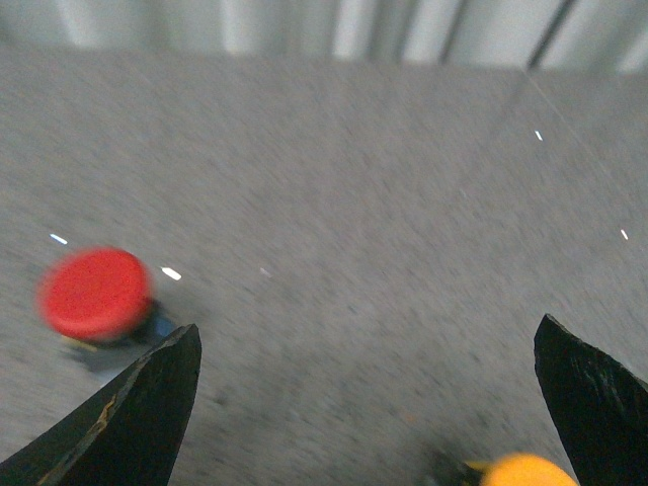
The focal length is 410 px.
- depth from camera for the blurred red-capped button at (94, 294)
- 14.7 centimeters
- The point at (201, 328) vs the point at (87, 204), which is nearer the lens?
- the point at (201, 328)
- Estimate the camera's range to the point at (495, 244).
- 29.6 centimeters
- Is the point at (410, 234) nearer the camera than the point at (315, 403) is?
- no
